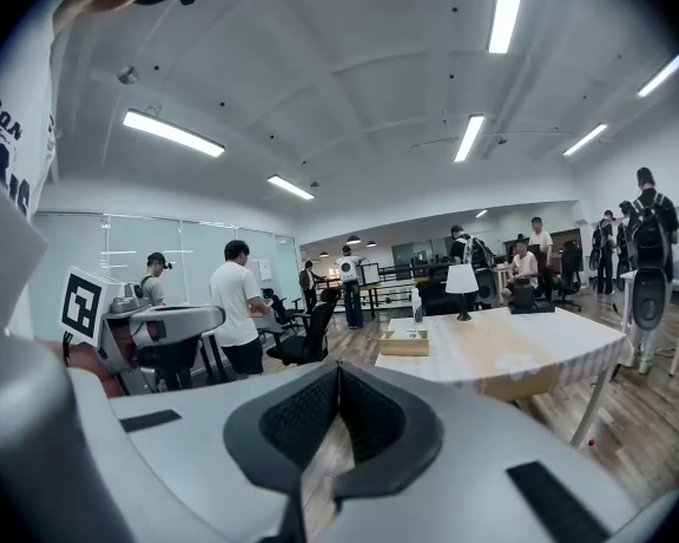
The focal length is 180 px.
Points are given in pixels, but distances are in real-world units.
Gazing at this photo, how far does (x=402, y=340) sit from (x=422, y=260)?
5.445 meters

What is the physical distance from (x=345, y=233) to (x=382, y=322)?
7.910ft

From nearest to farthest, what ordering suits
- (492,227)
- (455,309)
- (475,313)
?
(475,313)
(455,309)
(492,227)

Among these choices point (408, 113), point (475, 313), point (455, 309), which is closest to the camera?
point (475, 313)

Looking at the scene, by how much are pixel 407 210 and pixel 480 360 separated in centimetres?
396.2

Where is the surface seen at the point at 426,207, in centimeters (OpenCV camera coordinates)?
(199.1, -149.3, 375.3)

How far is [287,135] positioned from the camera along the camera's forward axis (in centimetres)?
268.8

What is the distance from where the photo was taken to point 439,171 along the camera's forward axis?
356.5cm

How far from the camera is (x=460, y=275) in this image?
1001 millimetres

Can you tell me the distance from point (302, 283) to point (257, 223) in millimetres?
1857

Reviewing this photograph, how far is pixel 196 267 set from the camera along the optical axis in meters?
2.422

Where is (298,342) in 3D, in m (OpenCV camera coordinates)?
(-0.443, 0.771, 1.828)

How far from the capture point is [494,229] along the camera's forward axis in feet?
16.409

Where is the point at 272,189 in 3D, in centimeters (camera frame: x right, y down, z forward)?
(-169.2, -208.4, 418.3)

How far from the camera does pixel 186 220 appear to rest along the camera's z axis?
7.587 feet

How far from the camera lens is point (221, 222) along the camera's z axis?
295.7 cm

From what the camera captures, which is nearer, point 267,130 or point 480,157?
point 267,130

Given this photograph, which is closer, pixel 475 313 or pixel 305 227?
pixel 475 313

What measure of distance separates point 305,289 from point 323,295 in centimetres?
319.9

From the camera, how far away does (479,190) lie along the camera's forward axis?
3.244 m

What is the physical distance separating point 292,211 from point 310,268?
187.7cm

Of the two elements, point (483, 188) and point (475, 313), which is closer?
point (475, 313)

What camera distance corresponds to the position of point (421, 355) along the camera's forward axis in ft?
2.326
